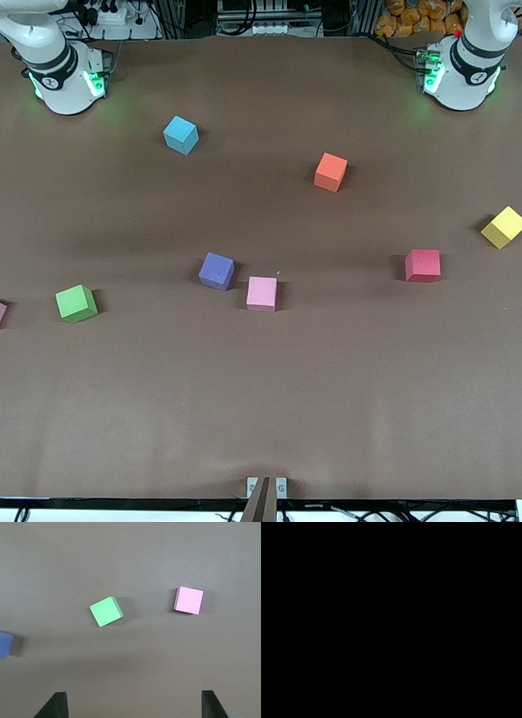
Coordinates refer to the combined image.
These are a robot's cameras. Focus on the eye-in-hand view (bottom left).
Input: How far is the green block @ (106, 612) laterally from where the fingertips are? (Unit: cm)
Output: left: 9.7 cm
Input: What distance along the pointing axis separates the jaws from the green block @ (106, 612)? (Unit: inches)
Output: 16.5 in
